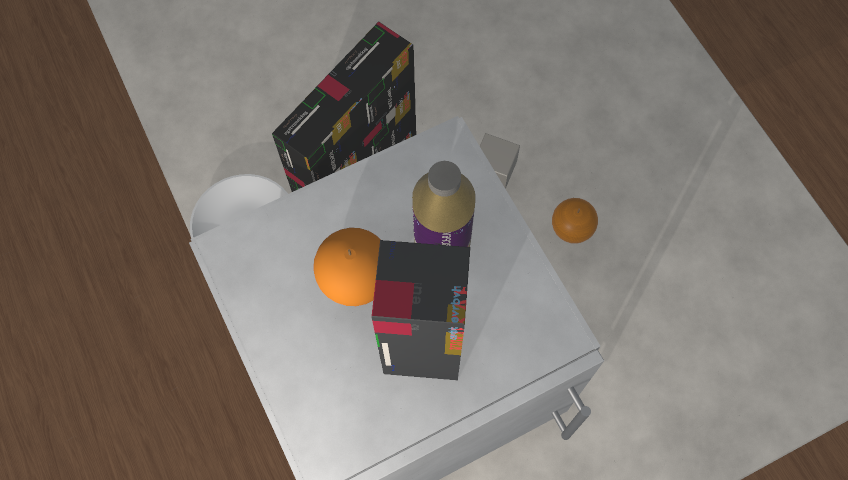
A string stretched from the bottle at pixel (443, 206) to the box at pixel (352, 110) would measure 9 inches.
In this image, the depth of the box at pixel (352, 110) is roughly 39 inches.
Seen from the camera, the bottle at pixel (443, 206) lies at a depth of 33 inches.
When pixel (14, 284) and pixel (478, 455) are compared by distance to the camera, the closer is pixel (478, 455).
